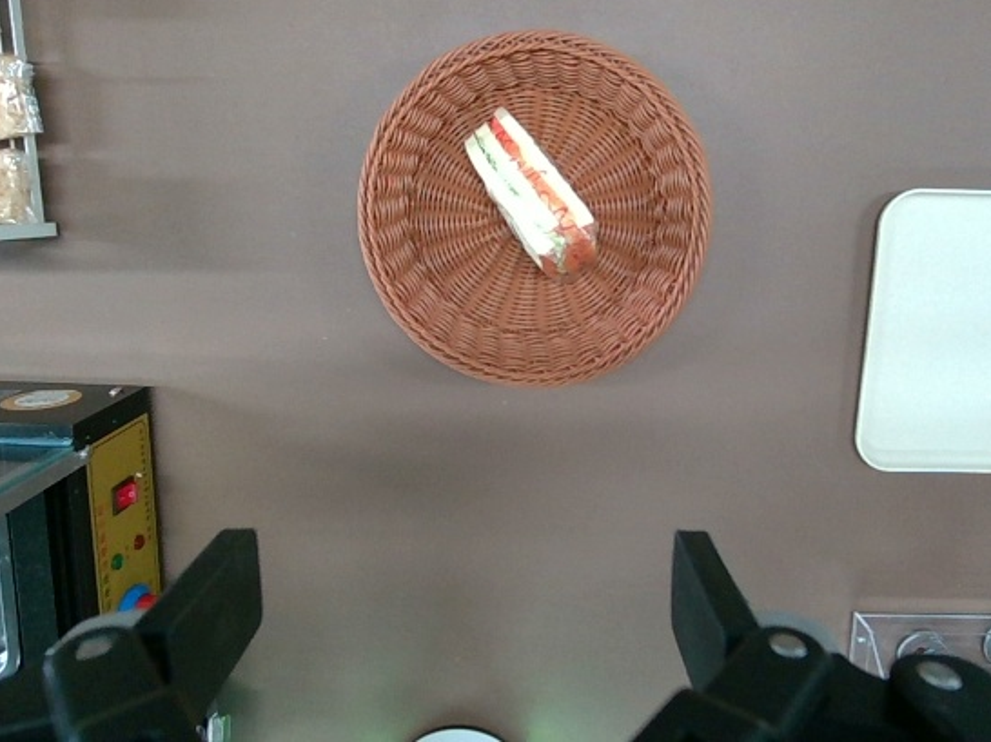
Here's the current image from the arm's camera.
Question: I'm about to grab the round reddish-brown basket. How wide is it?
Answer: about 29.0 centimetres

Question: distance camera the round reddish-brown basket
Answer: about 63.7 centimetres

